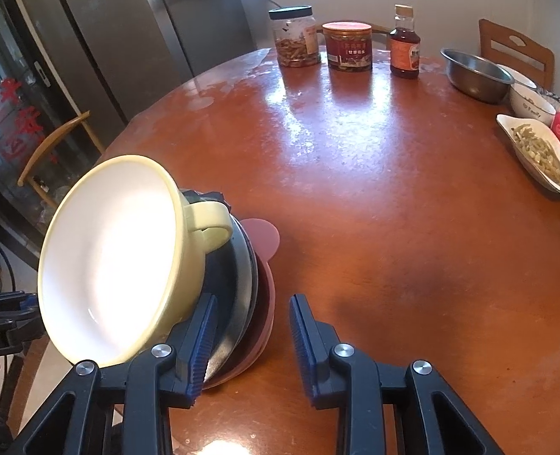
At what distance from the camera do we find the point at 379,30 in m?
0.892

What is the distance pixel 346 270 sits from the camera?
0.207 metres

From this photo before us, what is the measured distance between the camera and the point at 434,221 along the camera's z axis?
219mm

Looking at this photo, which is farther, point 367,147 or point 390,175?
point 367,147

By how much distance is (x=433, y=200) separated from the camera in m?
0.234

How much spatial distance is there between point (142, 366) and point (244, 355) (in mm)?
82

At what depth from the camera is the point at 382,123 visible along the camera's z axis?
1.055 feet

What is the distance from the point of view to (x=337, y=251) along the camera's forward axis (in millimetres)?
218

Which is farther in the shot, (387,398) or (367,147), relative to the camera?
(367,147)

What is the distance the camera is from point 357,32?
14.95 inches

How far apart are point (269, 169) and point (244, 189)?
39 millimetres

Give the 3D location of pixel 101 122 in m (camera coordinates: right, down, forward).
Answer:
(-1.000, -0.613, 1.144)

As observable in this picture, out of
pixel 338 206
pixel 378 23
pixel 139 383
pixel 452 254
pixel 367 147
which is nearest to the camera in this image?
pixel 139 383

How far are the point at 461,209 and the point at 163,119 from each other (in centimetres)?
50.0

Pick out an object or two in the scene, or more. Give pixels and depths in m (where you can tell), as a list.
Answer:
- red tin (348,46): 0.404 m
- white bowl (530,102)
- yellow bowl (112,265): 0.127 m
- clear jar (297,38)
- sauce bottle (405,44): 0.353 m
- steel bowl (475,72)

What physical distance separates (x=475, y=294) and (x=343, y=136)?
0.782 ft

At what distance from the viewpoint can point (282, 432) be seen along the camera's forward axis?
13.8cm

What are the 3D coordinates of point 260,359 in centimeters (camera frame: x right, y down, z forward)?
(-1.3, 9.6, 17.3)
